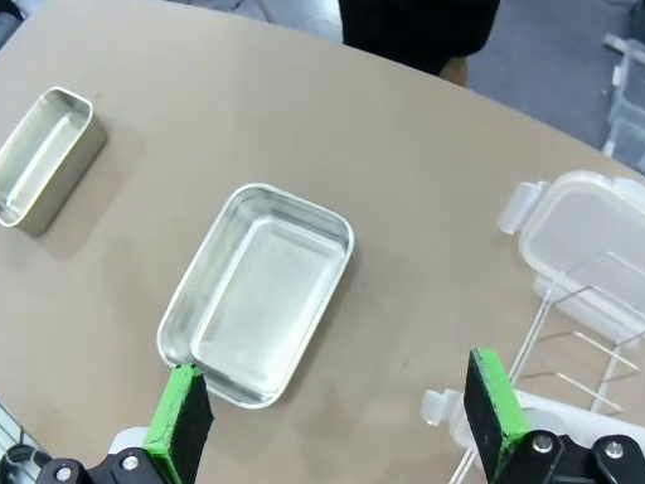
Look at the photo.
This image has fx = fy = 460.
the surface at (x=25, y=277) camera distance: 49.3 centimetres.
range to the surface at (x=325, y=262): 44.3 centimetres.
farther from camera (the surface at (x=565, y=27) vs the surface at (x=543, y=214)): The surface at (x=565, y=27).
